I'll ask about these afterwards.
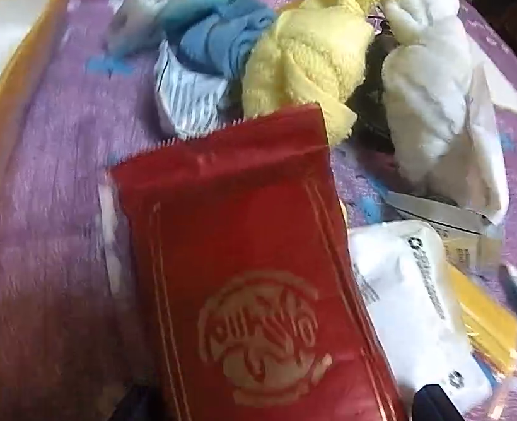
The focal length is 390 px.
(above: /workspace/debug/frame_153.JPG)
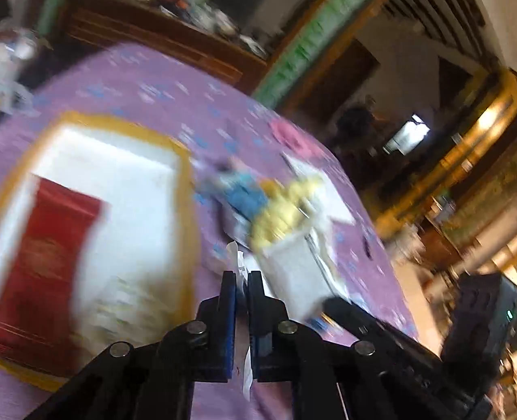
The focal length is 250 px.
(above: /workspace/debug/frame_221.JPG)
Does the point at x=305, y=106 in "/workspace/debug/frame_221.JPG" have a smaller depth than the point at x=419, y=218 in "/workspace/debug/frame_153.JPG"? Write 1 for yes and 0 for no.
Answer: 0
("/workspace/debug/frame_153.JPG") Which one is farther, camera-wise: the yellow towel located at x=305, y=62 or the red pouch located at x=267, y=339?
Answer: The yellow towel.
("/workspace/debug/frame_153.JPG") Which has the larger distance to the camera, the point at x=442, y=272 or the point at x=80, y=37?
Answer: The point at x=80, y=37.
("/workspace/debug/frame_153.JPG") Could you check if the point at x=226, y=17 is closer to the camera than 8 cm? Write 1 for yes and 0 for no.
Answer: 0
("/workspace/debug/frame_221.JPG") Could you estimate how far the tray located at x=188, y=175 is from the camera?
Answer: Roughly 28.7 cm.
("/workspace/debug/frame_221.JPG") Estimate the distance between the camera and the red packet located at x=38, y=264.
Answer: Roughly 13.5 cm.
